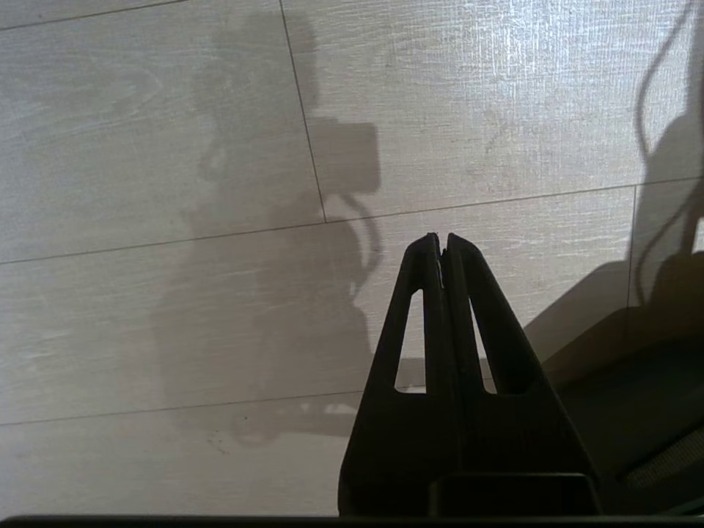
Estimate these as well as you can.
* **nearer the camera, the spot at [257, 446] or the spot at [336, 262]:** the spot at [336, 262]
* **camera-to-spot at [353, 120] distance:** 411mm
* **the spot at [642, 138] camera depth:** 387mm
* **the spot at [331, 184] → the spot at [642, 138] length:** 275mm
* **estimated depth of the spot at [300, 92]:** 407mm
